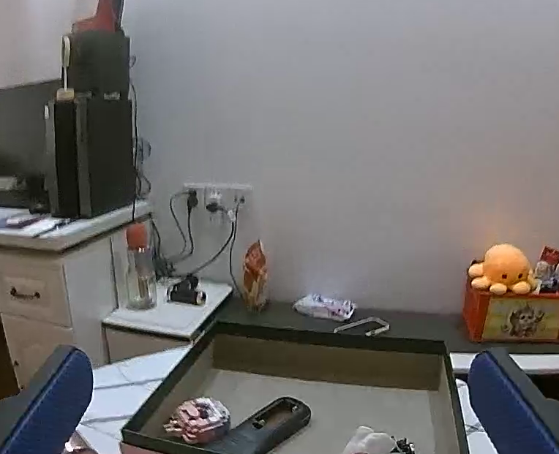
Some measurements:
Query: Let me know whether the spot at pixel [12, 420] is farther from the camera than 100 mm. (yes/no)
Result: No.
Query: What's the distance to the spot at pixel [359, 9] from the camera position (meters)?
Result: 1.280
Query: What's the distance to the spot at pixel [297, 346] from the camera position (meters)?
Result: 0.512
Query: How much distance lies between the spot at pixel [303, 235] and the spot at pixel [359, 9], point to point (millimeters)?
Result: 754
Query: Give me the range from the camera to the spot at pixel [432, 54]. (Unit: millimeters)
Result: 1263
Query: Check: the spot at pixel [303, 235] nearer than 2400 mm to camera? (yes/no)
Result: Yes.
